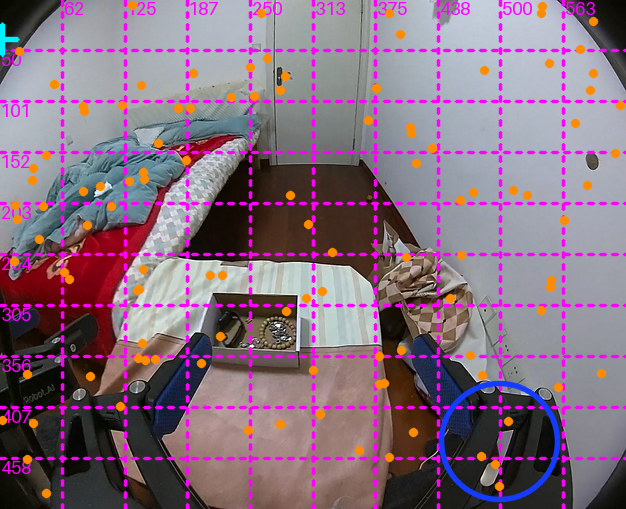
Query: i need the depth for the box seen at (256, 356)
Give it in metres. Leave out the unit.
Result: 0.38
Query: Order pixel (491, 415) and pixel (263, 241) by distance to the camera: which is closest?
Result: pixel (491, 415)
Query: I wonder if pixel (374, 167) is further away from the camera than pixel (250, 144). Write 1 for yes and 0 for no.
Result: 1
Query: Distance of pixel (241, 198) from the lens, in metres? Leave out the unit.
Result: 1.79
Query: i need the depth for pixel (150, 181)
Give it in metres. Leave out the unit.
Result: 0.74
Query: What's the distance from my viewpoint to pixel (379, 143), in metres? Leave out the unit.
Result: 1.75
